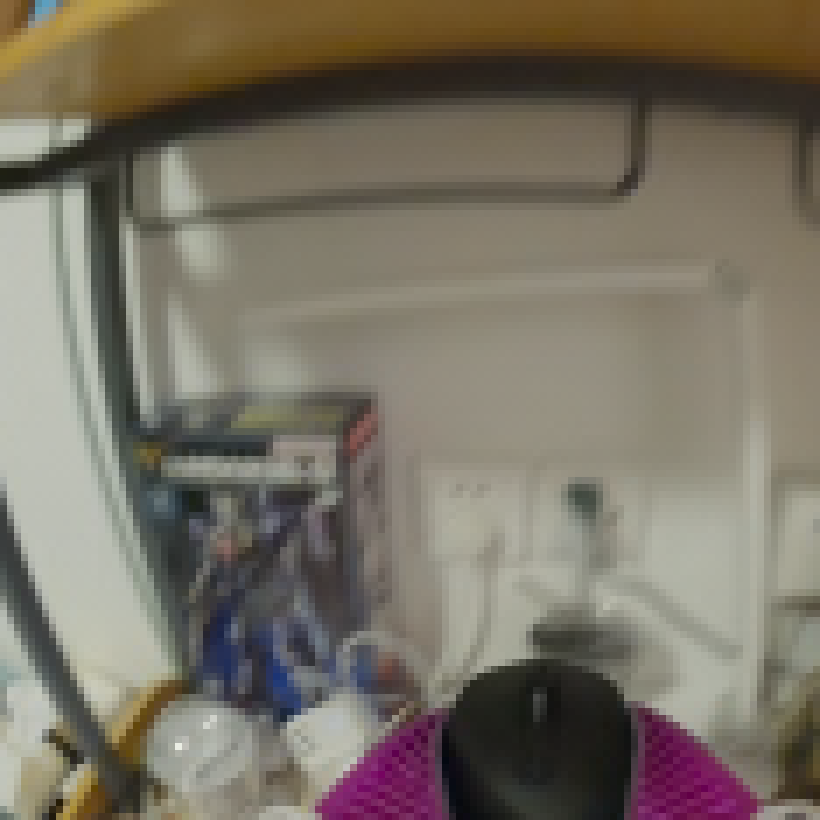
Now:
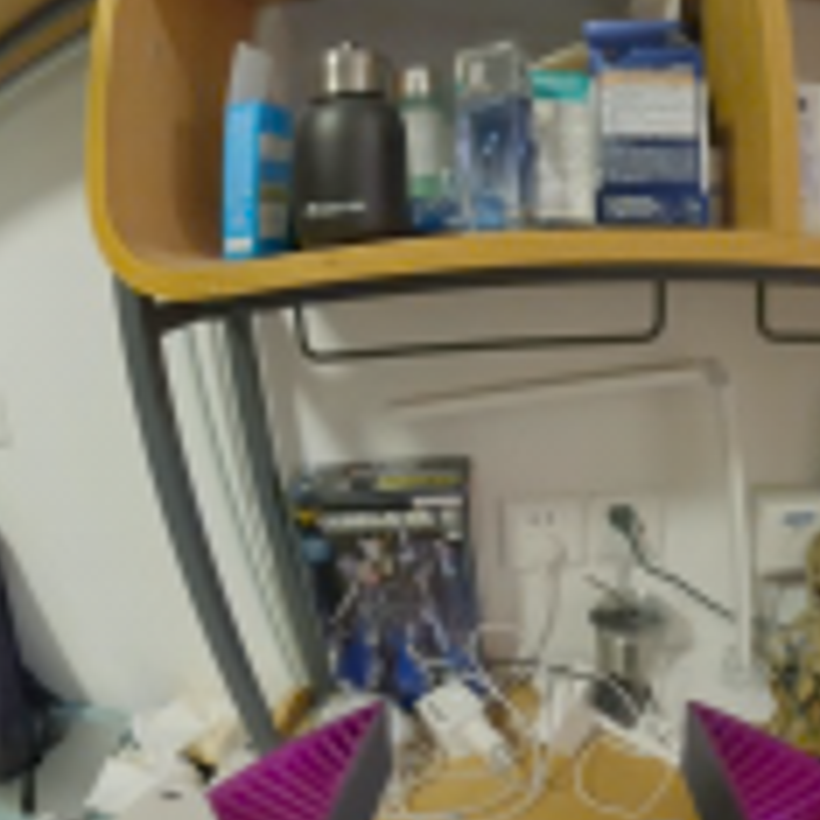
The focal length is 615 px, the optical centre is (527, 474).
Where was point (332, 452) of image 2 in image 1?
[206, 380]
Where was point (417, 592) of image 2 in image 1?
[284, 574]
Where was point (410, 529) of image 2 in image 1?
[271, 484]
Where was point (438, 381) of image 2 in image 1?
[336, 285]
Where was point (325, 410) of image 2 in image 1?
[200, 323]
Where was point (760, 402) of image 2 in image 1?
[796, 348]
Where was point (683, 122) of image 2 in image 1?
out of view
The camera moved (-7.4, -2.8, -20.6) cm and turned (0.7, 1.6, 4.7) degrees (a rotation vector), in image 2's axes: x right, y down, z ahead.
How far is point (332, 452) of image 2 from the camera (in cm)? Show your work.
In image 1: (206, 380)
Lens distortion: too large to triangulate
Depth by eye ≈ 67.2 cm
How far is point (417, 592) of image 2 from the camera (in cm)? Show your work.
In image 1: (284, 574)
Lens distortion: too large to triangulate
Depth by eye ≈ 64.5 cm
